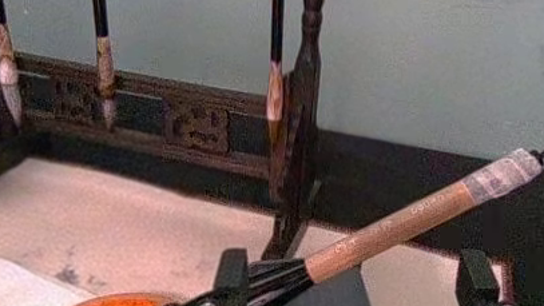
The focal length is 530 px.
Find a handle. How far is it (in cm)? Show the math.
Location: (512, 171)
Edges: (309, 275), (536, 159)
Span in the image = sqrt((536 - 309)^2 + (275 - 159)^2) = 255 px
Actual span ≈ 11.5 cm
Distance = focal length * actual span / span in the image = 530 * 11.5 / 255 = 23.9 cm
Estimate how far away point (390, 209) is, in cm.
42.0
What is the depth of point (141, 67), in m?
0.578
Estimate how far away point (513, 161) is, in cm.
23.4
